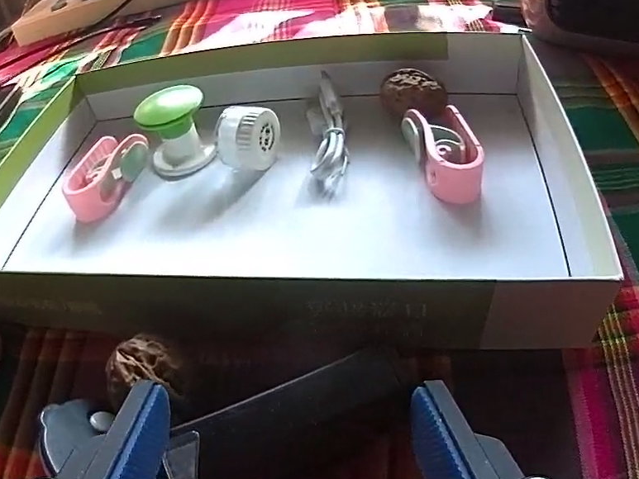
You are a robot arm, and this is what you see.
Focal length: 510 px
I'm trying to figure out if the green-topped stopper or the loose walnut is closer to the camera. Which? loose walnut
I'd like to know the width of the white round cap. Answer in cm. 2.7
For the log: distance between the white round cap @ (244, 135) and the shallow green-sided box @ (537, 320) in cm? 13.2
